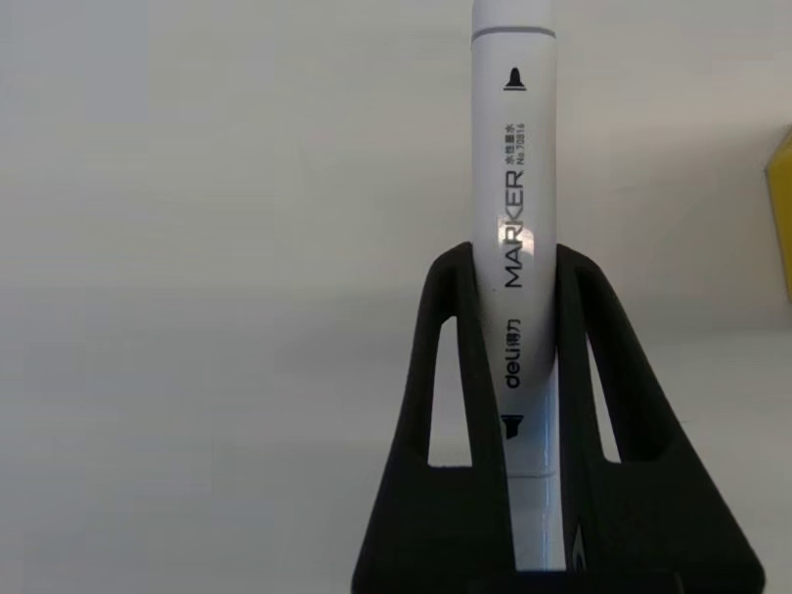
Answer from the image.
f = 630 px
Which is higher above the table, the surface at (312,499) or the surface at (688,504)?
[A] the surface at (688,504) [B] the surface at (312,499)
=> [A]
